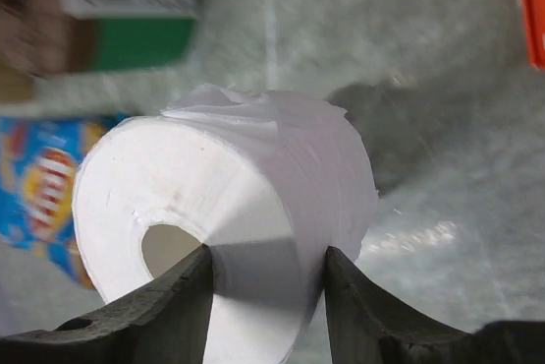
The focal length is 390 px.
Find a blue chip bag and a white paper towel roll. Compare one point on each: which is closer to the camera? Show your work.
Blue chip bag: at (35, 155), depth ≈ 41.4 cm
White paper towel roll: at (265, 176), depth ≈ 12.2 cm
Compare the depths: 12.2 < 41.4
Answer: white paper towel roll
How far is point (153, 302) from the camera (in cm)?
9.0
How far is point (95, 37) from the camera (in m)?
0.250
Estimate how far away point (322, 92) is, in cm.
27.2
